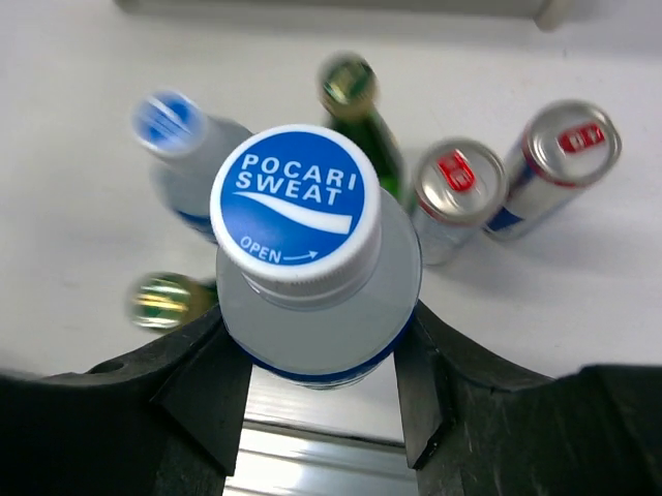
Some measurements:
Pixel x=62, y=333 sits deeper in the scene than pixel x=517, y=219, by 2.9 inches.
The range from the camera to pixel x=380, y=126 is 9.5 inches.
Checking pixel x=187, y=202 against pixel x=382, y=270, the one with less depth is pixel x=382, y=270.
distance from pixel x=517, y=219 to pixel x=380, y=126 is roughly 5.1 inches
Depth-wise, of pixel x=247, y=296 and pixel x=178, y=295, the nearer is pixel x=247, y=296.
